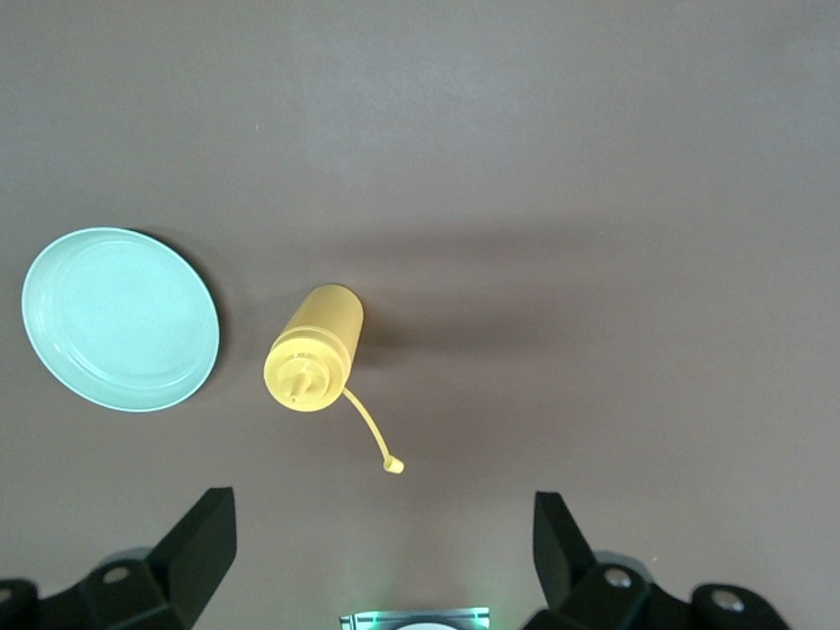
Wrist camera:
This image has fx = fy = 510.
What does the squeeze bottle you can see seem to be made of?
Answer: It seems to be made of plastic.
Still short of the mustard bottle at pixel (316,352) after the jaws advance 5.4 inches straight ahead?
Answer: Yes.
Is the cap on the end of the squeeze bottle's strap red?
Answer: No, it's yellow.
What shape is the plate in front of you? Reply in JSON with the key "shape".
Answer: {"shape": "round"}
